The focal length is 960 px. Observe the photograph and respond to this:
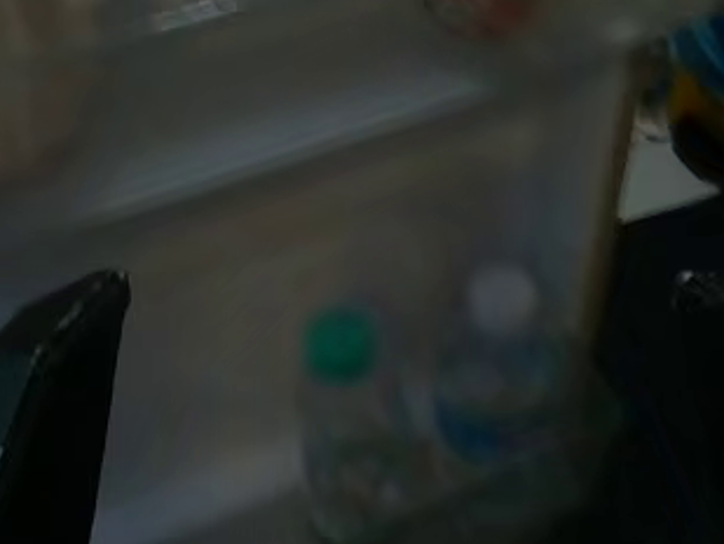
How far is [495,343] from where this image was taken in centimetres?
40.3

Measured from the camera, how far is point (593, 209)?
438 mm

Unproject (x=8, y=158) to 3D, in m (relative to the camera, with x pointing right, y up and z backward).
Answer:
(-0.087, 0.028, -0.233)

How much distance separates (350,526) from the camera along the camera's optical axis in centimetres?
45.1

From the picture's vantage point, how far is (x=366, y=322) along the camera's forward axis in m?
0.38

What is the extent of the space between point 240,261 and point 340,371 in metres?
0.08

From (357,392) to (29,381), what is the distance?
0.31m

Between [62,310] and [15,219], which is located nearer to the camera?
[62,310]

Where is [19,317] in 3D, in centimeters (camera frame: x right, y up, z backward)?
(-3.3, -0.4, -9.2)

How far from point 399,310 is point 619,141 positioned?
0.13m

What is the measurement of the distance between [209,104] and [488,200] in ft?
0.72

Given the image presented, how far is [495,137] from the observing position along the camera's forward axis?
43.4cm

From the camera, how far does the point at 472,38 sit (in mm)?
279

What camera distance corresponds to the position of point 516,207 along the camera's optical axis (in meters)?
0.46

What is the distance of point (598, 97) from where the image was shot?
1.290 feet

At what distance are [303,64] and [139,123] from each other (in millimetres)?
51

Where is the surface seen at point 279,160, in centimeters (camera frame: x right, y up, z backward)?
(-2.2, 3.0, -25.4)

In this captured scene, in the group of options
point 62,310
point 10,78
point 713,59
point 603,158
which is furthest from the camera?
point 713,59

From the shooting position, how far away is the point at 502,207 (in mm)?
464

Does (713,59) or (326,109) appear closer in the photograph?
(326,109)

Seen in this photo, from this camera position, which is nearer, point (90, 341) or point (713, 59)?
point (90, 341)

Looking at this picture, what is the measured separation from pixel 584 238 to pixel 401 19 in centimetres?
19.7

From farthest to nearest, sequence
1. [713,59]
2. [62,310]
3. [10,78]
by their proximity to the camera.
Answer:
[713,59] > [10,78] > [62,310]
